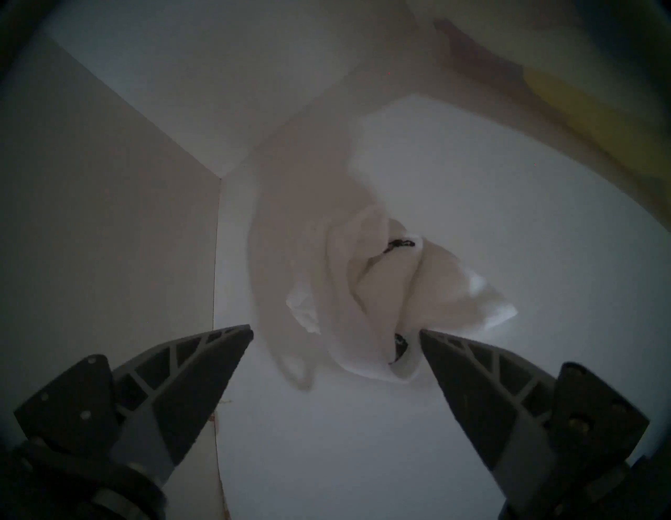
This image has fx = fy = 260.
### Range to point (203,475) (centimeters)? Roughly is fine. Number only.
16

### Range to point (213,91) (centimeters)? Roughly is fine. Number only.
34

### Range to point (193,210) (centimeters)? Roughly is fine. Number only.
34

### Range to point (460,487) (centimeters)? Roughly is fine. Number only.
10

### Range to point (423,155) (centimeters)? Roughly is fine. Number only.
21

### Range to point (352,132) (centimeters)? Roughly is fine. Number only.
29

